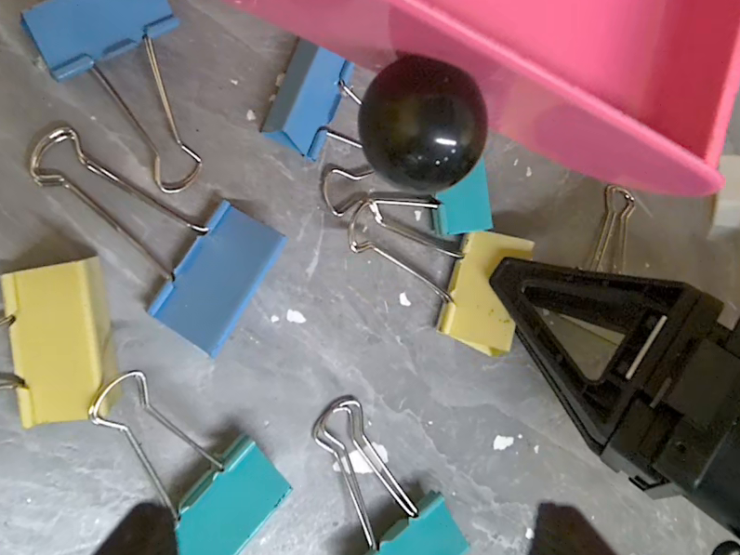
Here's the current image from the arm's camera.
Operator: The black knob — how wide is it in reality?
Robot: approx. 2.9 centimetres
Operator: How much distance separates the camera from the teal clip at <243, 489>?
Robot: approx. 23.4 centimetres
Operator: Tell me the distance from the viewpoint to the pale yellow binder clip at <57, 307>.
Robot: approx. 21.3 centimetres
